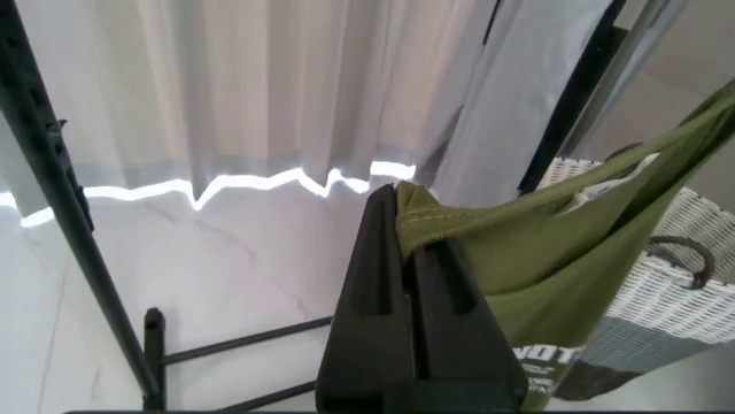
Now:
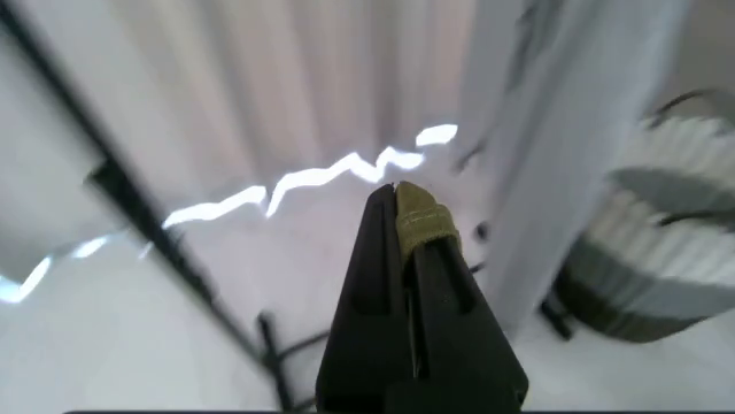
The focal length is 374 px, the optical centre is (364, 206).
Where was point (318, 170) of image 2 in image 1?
[258, 178]
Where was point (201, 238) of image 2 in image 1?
[107, 219]
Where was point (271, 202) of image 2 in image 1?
[201, 198]
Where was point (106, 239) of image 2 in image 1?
out of view
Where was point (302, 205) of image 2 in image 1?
[237, 206]
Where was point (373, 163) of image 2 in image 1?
[323, 180]
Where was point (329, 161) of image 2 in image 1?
[272, 171]
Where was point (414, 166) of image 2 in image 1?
[363, 190]
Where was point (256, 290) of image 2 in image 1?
[157, 285]
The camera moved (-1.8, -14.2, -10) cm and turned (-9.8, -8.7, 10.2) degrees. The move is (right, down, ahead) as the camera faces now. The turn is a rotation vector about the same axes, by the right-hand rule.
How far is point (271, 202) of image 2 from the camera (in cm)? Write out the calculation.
Same point in image 1: (201, 198)
Lens distortion: small
With the camera's turn undone = (201, 198) rotated by (9.8, 8.7, -10.2) degrees = (259, 159)
Parallax in y = 159 - 202 = -43 px
Pixels from centre = 159 - 206 = -47 px
Depth = (focal length * move down - pixels from centre * move ahead) / parallax = (374 * (-14.2) - (-47) * (-10)) / (-43) = (-5310.8 - 470) / (-43) = -5780.8 / (-43) = 134.4 cm
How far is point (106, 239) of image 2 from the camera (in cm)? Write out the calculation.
Same point in image 1: out of view, so can't triangulate
Depth: about 121.3 cm
